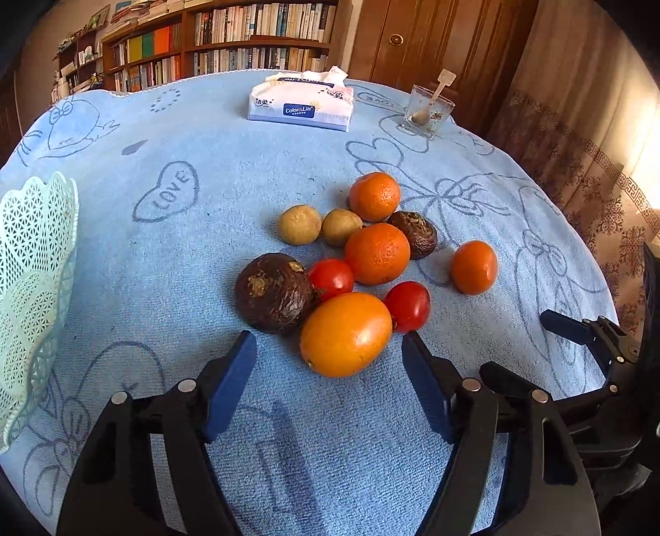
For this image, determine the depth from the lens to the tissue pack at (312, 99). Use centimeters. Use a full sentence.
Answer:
The tissue pack at (312, 99) sits 25.1 cm from the camera.
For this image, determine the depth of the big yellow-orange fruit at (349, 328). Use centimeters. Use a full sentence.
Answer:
The camera is separated from the big yellow-orange fruit at (349, 328) by 10.3 cm.
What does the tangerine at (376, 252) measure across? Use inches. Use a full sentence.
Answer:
In reality, the tangerine at (376, 252) is 1.5 in wide.
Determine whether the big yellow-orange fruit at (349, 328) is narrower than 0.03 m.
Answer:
nope
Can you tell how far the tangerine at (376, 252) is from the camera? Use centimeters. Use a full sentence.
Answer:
The depth of the tangerine at (376, 252) is 13.5 cm.
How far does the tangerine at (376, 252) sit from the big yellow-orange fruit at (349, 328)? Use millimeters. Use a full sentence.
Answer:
In the real scene, the big yellow-orange fruit at (349, 328) and the tangerine at (376, 252) are separated by 50 mm, point to point.
